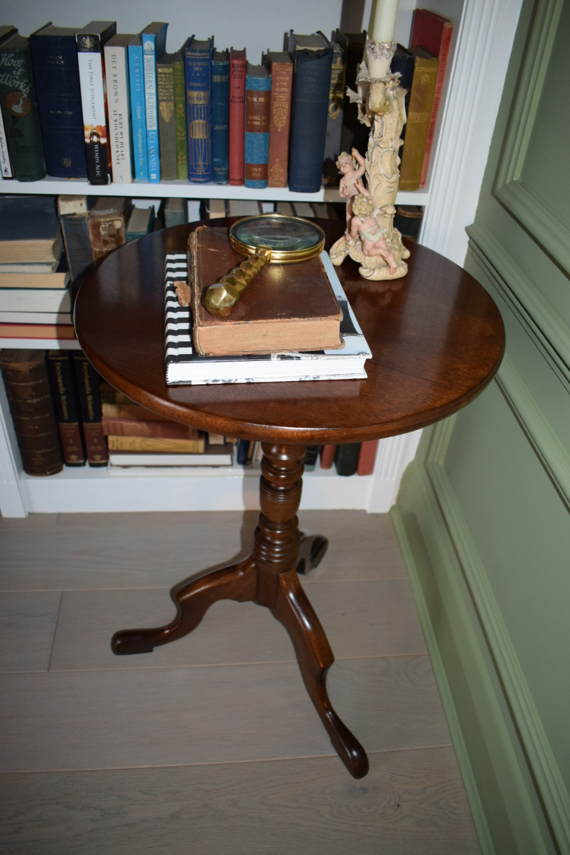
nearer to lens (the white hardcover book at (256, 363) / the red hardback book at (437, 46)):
the white hardcover book
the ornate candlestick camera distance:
4 feet
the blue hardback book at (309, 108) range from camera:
4 feet
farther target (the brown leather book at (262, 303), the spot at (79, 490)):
the spot at (79, 490)
